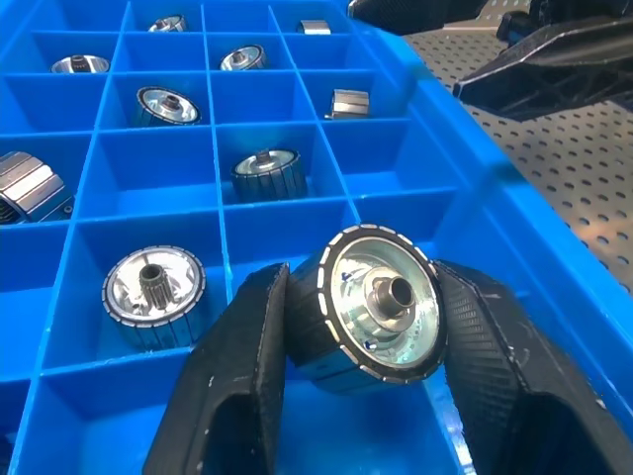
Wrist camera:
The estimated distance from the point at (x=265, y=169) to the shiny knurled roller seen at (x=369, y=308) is 0.115 m.
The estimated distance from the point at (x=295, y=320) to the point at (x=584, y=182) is 0.274 m.
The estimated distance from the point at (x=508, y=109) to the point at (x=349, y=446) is 0.123 m.
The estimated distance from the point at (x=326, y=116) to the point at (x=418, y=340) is 0.177 m.
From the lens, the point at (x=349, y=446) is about 0.127 m away.
